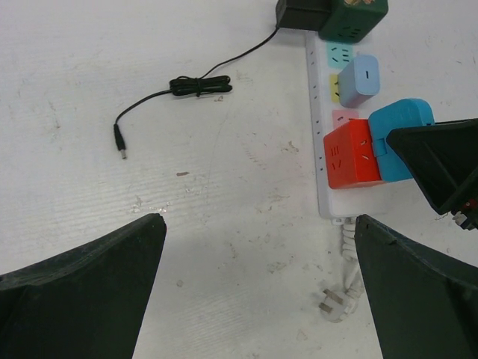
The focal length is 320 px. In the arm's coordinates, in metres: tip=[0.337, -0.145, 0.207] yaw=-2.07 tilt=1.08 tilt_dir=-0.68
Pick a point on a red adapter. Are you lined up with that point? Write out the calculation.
Red adapter: at (351, 160)
Going straight down, the gripper lands at: (207, 229)
Gap right in the image ≈ 0.119 m
Gap up in the image ≈ 0.062 m
Image right, in the arm's axes = (cos(yaw), sin(yaw)) = (cos(-2.07), sin(-2.07)) = (-0.479, -0.878)
Image up, in the arm's axes = (-sin(yaw), cos(yaw)) = (0.878, -0.479)
Move = gap right * image right + gap up * image up = 0.119 * (-0.479, -0.878) + 0.062 * (0.878, -0.479) = (-0.003, -0.134) m
Goal = tip + move = (0.337, -0.145) + (-0.003, -0.134) = (0.334, -0.279) m
Length of the move = sqrt((-0.003)^2 + (-0.134)^2) = 0.134 m
Lined up (within 0.02 m)? 0.134 >= 0.02, so no
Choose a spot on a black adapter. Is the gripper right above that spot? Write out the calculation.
Black adapter: at (307, 16)
Going straight down, the gripper lands at: (207, 229)
Gap right in the image ≈ 0.089 m
Gap up in the image ≈ 0.222 m
Image right, in the arm's axes = (cos(yaw), sin(yaw)) = (cos(-2.07), sin(-2.07)) = (-0.479, -0.878)
Image up, in the arm's axes = (-sin(yaw), cos(yaw)) = (0.878, -0.479)
Move = gap right * image right + gap up * image up = 0.089 * (-0.479, -0.878) + 0.222 * (0.878, -0.479) = (0.152, -0.184) m
Goal = tip + move = (0.337, -0.145) + (0.152, -0.184) = (0.489, -0.329) m
Length of the move = sqrt(0.152^2 + (-0.184)^2) = 0.239 m
Lined up (within 0.02 m)? 0.239 >= 0.02, so no
